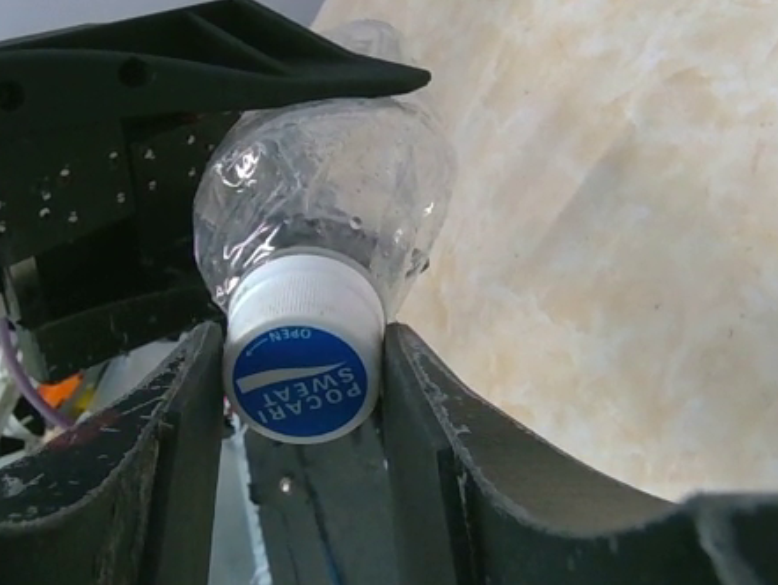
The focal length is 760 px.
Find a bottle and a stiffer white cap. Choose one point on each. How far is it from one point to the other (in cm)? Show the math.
Bottle: at (322, 192), depth ≈ 16.7 cm
Stiffer white cap: at (301, 360), depth ≈ 13.1 cm
Offset across the image ≈ 3.1 cm
Depth offset = 16.7 - 13.1 = 3.6 cm
Distance = √(offset across the image² + depth offset²) = √(3.1² + 3.6²) = 4.8 cm
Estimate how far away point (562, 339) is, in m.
0.307
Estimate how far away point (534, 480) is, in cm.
7.7
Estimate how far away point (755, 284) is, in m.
0.242
